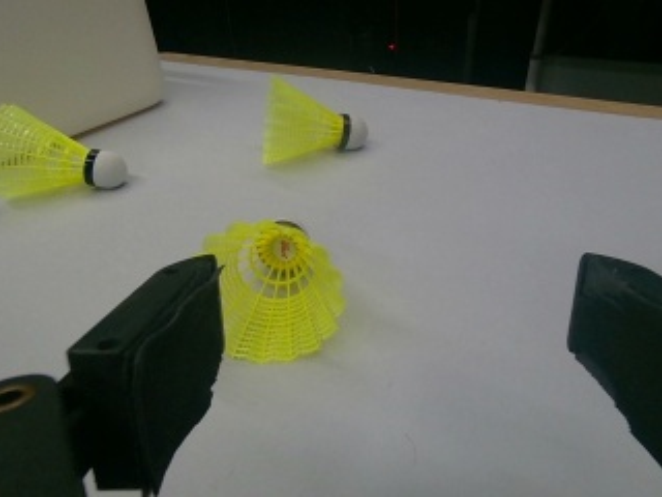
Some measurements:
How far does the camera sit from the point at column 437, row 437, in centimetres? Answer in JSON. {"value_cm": 16.1}
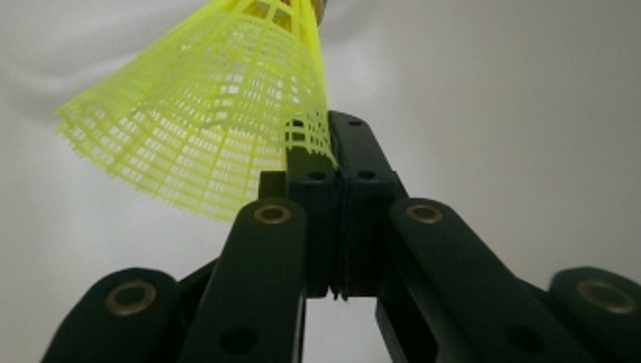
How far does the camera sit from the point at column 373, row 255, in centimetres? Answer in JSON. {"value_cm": 8.9}
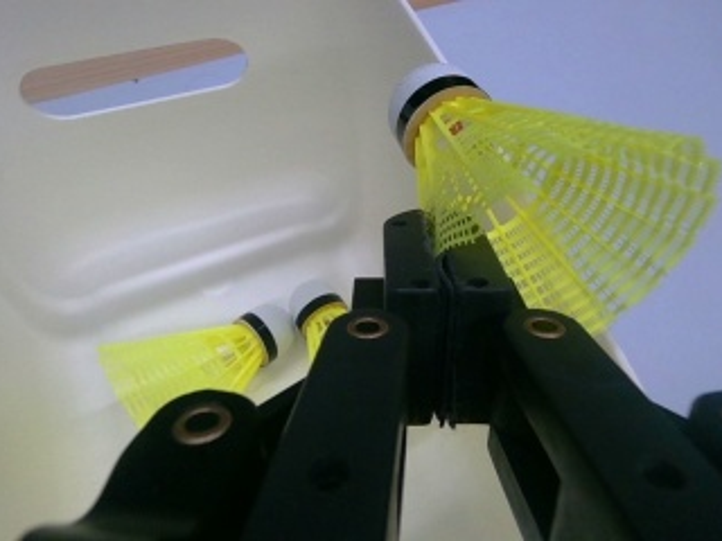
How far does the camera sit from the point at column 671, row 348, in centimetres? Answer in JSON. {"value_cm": 27.7}
